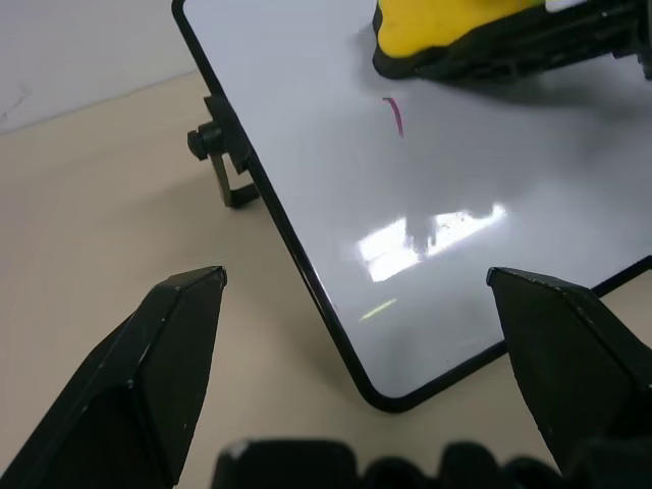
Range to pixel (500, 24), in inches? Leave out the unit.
6.1
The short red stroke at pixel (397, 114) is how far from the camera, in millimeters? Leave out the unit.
173
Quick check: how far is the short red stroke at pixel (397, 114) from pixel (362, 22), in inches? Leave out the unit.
1.9
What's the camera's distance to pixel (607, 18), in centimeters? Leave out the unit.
14.3
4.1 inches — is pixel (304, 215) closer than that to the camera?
no
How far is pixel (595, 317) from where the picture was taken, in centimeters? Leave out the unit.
7.0
